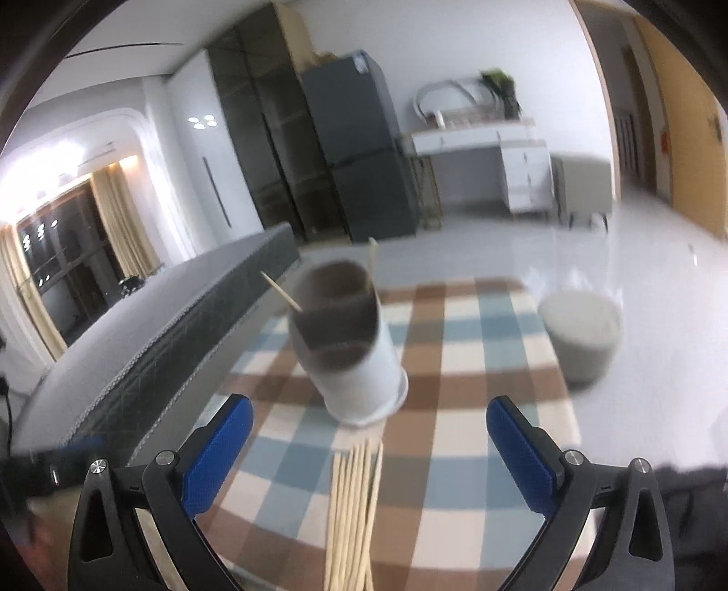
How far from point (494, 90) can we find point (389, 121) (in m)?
0.907

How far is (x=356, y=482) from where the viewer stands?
10.68 inches

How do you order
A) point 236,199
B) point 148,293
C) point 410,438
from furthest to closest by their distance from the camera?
point 236,199
point 148,293
point 410,438

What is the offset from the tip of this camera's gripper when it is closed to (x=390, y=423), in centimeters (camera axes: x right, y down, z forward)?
(2.4, 9.8, 20.2)

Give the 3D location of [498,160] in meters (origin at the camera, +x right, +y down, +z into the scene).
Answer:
(0.942, -1.143, 1.685)

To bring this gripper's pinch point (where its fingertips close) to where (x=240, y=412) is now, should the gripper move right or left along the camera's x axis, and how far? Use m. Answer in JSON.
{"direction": "left", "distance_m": 0.051}

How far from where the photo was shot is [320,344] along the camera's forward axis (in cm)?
33.5

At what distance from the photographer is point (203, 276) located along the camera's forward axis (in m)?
0.965

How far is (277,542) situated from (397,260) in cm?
158.9

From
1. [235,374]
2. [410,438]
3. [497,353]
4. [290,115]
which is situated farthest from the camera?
[290,115]

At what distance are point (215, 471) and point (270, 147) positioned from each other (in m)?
2.380

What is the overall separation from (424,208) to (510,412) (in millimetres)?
2315

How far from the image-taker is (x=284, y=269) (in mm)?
1215

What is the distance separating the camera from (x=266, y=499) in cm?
27.1

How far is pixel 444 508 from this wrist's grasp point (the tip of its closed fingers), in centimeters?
19.3

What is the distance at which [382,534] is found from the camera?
0.214 m

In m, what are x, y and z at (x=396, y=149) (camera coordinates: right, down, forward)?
(0.166, -1.084, 1.599)

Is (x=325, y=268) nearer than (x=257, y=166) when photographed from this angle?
Yes

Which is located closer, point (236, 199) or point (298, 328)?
point (298, 328)

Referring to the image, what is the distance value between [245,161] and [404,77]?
1.494 metres

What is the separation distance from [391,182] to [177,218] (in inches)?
83.27

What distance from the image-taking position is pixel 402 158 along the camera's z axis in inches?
67.74

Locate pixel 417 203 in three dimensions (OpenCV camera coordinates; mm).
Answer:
(369, -875, 2045)

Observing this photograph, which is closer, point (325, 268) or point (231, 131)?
point (325, 268)

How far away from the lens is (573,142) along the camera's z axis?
1.483 metres

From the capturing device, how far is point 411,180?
1.888m

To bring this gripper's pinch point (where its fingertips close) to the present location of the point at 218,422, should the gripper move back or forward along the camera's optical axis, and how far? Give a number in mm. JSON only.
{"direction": "back", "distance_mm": 47}
